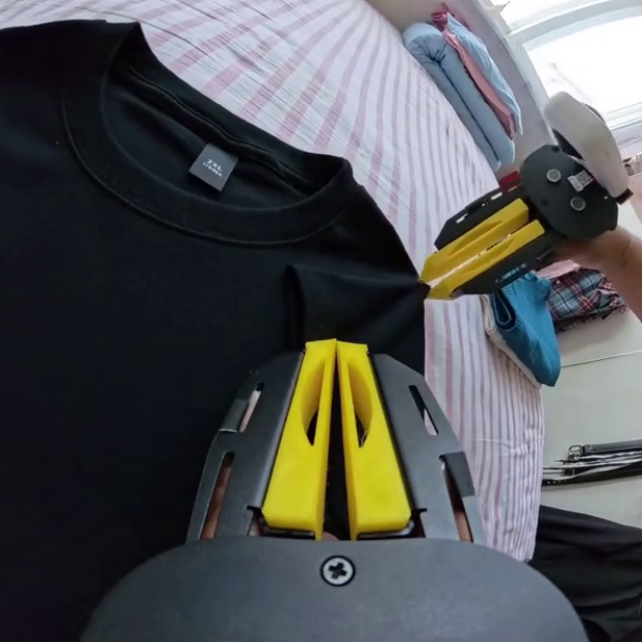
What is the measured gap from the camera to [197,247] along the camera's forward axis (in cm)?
17.0

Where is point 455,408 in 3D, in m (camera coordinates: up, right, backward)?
(-0.109, 0.171, -0.338)

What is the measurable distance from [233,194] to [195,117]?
7.4 cm

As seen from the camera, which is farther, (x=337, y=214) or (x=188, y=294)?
(x=337, y=214)

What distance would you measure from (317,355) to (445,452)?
6.1 cm

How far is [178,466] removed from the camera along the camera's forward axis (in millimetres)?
135

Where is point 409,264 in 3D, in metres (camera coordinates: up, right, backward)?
(0.062, 0.095, -0.306)

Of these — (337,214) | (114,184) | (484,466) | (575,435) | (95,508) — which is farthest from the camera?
(575,435)

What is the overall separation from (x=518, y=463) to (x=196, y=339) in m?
0.627

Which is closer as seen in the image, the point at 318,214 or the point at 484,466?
the point at 318,214

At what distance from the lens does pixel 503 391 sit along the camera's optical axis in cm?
48.3

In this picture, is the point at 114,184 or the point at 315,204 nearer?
the point at 114,184

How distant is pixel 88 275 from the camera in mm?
128

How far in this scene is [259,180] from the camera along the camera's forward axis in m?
0.218

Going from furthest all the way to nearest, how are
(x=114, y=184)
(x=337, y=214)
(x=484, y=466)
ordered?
(x=484, y=466)
(x=337, y=214)
(x=114, y=184)

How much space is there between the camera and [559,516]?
0.863m

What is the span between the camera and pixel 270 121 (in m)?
0.248

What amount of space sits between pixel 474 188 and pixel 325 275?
2.377 ft

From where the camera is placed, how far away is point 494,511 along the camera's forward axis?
364 mm

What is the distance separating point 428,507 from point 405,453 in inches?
0.67

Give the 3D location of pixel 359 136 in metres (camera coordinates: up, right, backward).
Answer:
(0.248, 0.050, -0.350)

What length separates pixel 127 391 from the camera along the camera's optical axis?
129mm

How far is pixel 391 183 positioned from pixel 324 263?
21.9 centimetres
